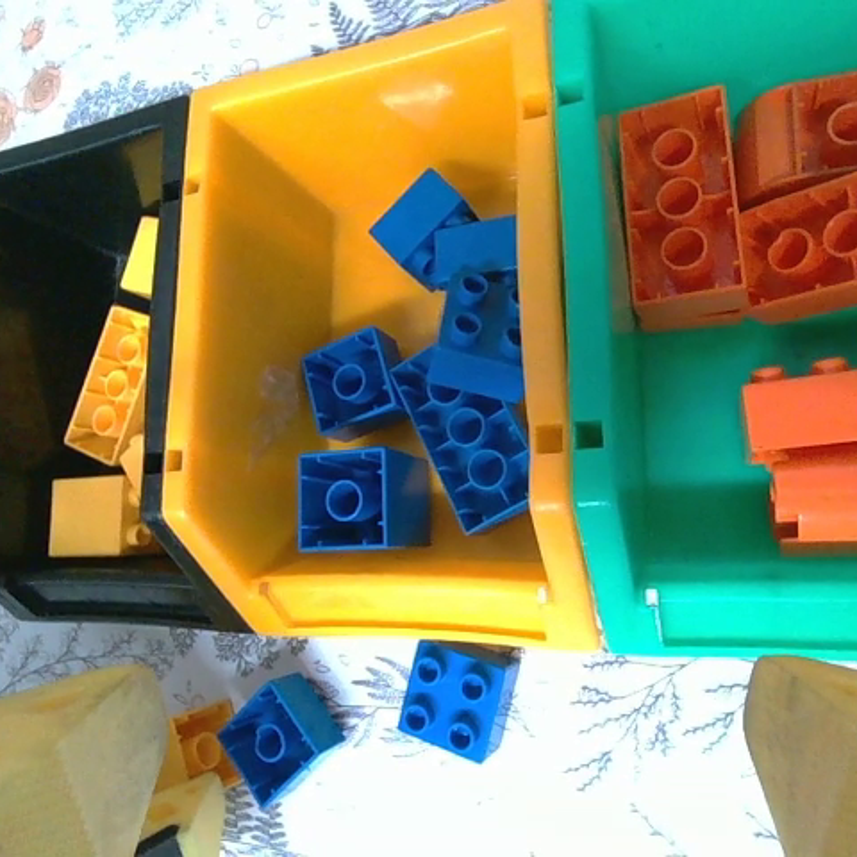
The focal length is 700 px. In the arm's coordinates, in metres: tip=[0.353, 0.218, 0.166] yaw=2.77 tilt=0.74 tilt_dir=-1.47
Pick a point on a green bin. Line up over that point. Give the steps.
Green bin: pixel (656, 538)
Going straight down, the gripper lands at: (603, 630)
Error right in the picture: about 0.011 m
Error up in the picture: about 0.026 m
Picture right, in the arm's axes = (cos(yaw), sin(yaw)) = (cos(2.77), sin(2.77)) = (-0.932, 0.363)
Picture up, in the arm's axes = (-sin(yaw), cos(yaw)) = (-0.363, -0.932)
Move = error right * picture right + error up * picture up = 0.011 * (-0.932, 0.363) + 0.026 * (-0.363, -0.932) = (-0.020, -0.020) m
Goal = tip + move = (0.353, 0.218) + (-0.020, -0.020) = (0.333, 0.198) m
Length of the move = sqrt((-0.020)^2 + (-0.020)^2) = 0.028 m
Lined up before moving (within 0.02 m)? 0.028 >= 0.02, so no
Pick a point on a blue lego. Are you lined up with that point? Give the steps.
Blue lego: pixel (459, 698)
Going straight down, the gripper lands at: (603, 630)
Error right in the picture: about -0.053 m
Error up in the picture: about -0.024 m
Picture right, in the arm's axes = (cos(yaw), sin(yaw)) = (cos(2.77), sin(2.77)) = (-0.932, 0.363)
Picture up, in the arm's axes = (-sin(yaw), cos(yaw)) = (-0.363, -0.932)
Move = error right * picture right + error up * picture up = -0.053 * (-0.932, 0.363) + (-0.024) * (-0.363, -0.932) = (0.058, 0.003) m
Goal = tip + move = (0.353, 0.218) + (0.058, 0.003) = (0.411, 0.221) m
Length of the move = sqrt(0.058^2 + 0.003^2) = 0.058 m
Lined up (within 0.02 m)? 0.058 >= 0.02, so no
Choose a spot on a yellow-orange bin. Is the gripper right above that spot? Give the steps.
Yellow-orange bin: pixel (254, 199)
Going straight down, the gripper lands at: (603, 630)
Error right in the picture: about -0.105 m
Error up in the picture: about 0.143 m
Picture right, in the arm's axes = (cos(yaw), sin(yaw)) = (cos(2.77), sin(2.77)) = (-0.932, 0.363)
Picture up, in the arm's axes = (-sin(yaw), cos(yaw)) = (-0.363, -0.932)
Move = error right * picture right + error up * picture up = -0.105 * (-0.932, 0.363) + 0.143 * (-0.363, -0.932) = (0.046, -0.171) m
Goal = tip + move = (0.353, 0.218) + (0.046, -0.171) = (0.399, 0.047) m
Length of the move = sqrt(0.046^2 + (-0.171)^2) = 0.177 m
Lined up (within 0.02 m)? 0.177 >= 0.02, so no
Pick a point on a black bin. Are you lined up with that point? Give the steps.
Black bin: pixel (22, 304)
Going straight down, the gripper lands at: (603, 630)
Error right in the picture: about -0.225 m
Error up in the picture: about 0.127 m
Picture right, in the arm's axes = (cos(yaw), sin(yaw)) = (cos(2.77), sin(2.77)) = (-0.932, 0.363)
Picture up, in the arm's axes = (-sin(yaw), cos(yaw)) = (-0.363, -0.932)
Move = error right * picture right + error up * picture up = -0.225 * (-0.932, 0.363) + 0.127 * (-0.363, -0.932) = (0.164, -0.200) m
Goal = tip + move = (0.353, 0.218) + (0.164, -0.200) = (0.517, 0.018) m
Length of the move = sqrt(0.164^2 + (-0.200)^2) = 0.259 m
Lined up (within 0.02 m)? 0.259 >= 0.02, so no
